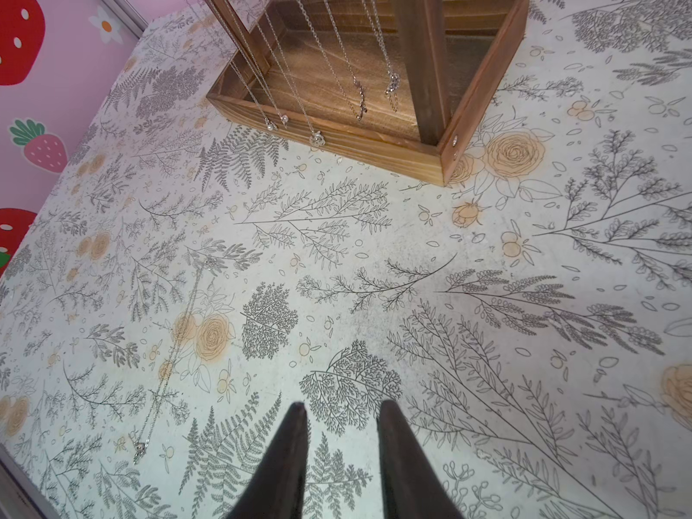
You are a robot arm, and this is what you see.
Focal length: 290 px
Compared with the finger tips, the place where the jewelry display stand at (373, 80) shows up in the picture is higher.
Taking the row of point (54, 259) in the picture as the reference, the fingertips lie below it.
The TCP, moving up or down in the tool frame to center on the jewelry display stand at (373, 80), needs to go 10.4 cm up.
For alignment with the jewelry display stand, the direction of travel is right.
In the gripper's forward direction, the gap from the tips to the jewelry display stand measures 28.8 cm.
